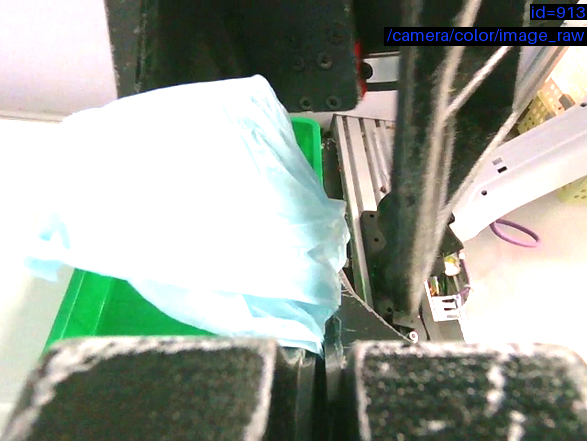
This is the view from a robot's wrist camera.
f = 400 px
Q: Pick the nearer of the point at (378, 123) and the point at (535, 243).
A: The point at (535, 243)
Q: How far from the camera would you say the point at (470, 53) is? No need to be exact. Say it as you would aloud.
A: Four inches
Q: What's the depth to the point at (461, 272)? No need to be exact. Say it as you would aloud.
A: Twenty inches
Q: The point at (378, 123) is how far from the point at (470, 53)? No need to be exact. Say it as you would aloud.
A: Twenty-four inches
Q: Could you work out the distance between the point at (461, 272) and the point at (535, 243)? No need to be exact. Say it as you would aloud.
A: Six inches
